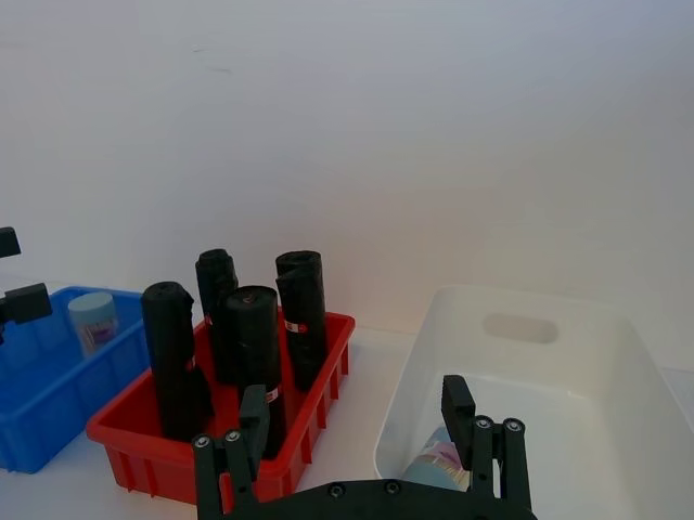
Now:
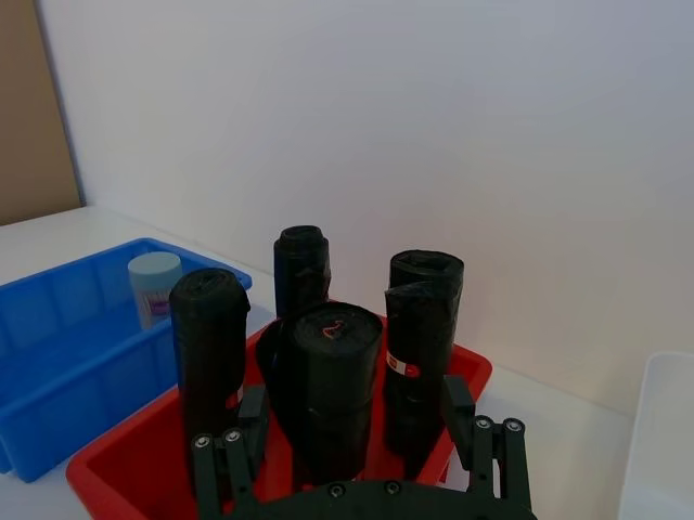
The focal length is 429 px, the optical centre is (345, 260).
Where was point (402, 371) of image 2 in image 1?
[296, 329]
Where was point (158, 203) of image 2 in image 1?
[63, 259]
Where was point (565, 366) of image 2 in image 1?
[407, 316]
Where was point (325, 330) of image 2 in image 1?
[244, 299]
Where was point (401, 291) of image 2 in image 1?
[285, 276]
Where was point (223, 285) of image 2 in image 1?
[174, 289]
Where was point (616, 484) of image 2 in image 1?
[440, 375]
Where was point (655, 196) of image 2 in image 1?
[428, 198]
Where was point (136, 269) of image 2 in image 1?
[76, 308]
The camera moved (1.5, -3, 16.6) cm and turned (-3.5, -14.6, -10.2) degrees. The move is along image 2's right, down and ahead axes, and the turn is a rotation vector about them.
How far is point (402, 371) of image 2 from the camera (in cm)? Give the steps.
Match in image 1: (296, 329)
Lens distortion: small
Corrected for the turn = (296, 329) rotated by (3.5, 14.6, 10.2) degrees = (396, 302)
Disparity in y = 302 - 371 = -69 px
Pixels from centre = 302 - 260 = 42 px
Depth = (focal length × move down - pixels from centre × move ahead) / disparity = (429 × (-3) - 42 × 16.6) / (-69) = (-1287 - 697.2) / (-69) = -1984.2 / (-69) = 28.8 cm
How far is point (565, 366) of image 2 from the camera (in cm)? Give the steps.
Match in image 1: (407, 316)
Lens distortion: small
Corrected for the turn = (407, 316) rotated by (3.5, 14.6, 10.2) degrees = (514, 313)
Disparity in y = 313 - 366 = -53 px
Pixels from centre = 313 - 260 = 53 px
Depth = (focal length × move down - pixels from centre × move ahead) / disparity = (429 × (-3) - 53 × 16.6) / (-53) = (-1287 - 879.8) / (-53) = -2166.8 / (-53) = 40.9 cm
